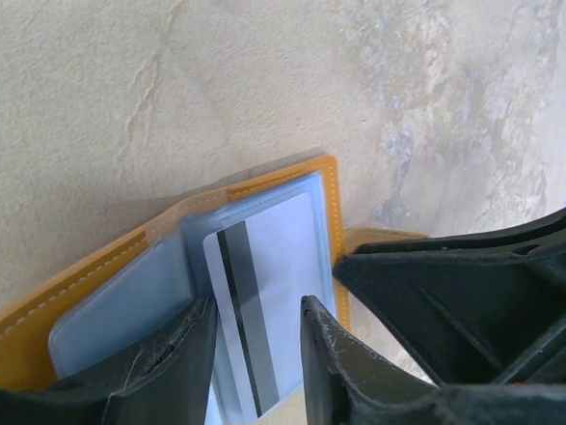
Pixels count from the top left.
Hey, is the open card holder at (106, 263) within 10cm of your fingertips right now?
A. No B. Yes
B. Yes
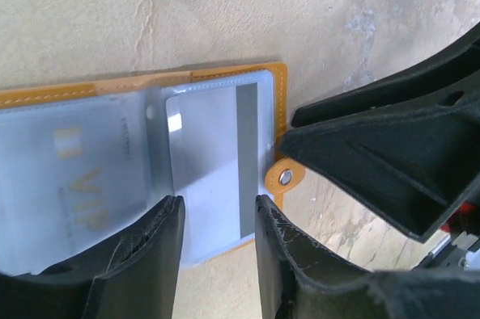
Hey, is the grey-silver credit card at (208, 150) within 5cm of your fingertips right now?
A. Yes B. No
A. Yes
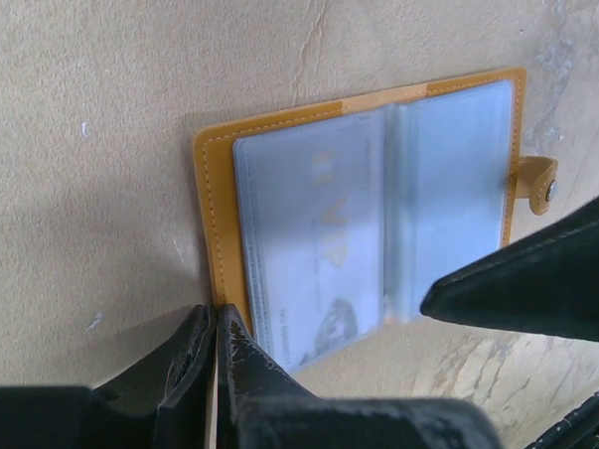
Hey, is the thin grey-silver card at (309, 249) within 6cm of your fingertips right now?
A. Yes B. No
A. Yes
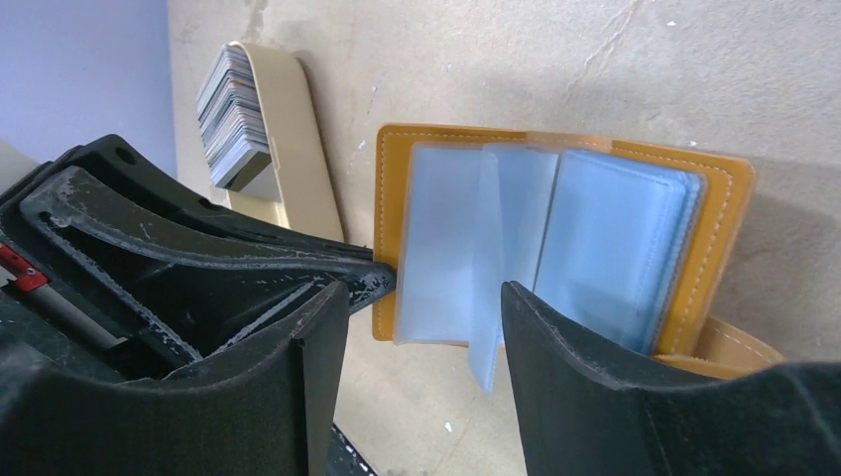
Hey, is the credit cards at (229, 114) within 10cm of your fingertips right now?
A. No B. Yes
A. No
